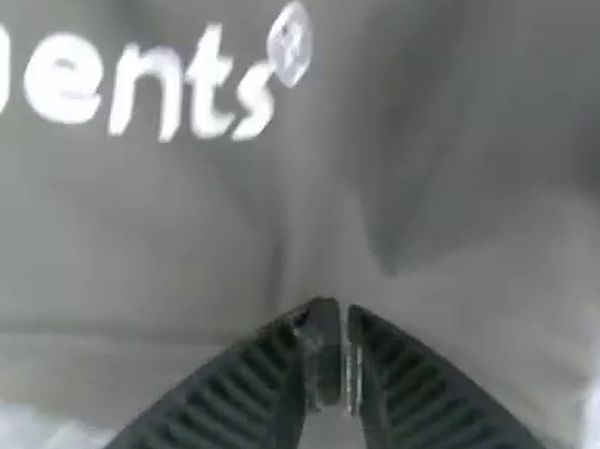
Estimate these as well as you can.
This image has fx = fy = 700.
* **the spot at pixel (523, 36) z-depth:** 5.2 in
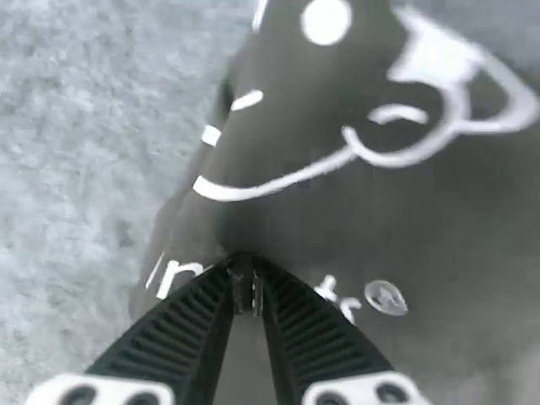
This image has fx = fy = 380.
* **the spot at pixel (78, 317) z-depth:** 5.9 in
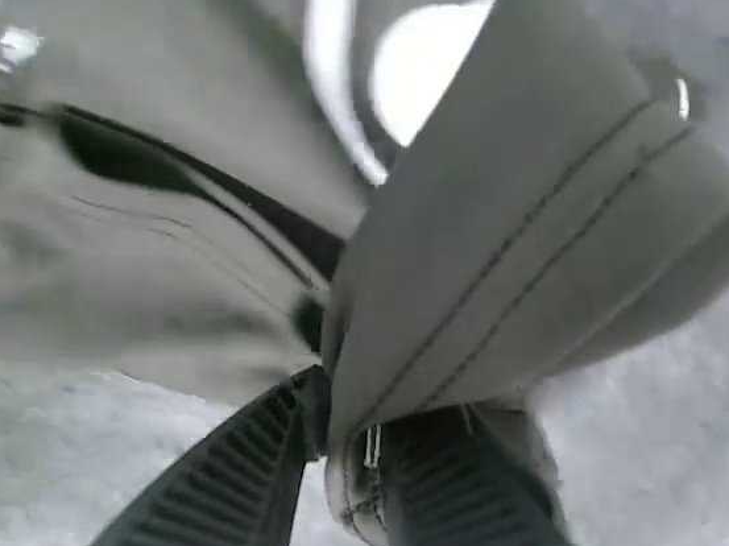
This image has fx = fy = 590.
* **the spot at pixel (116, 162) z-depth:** 6.7 in
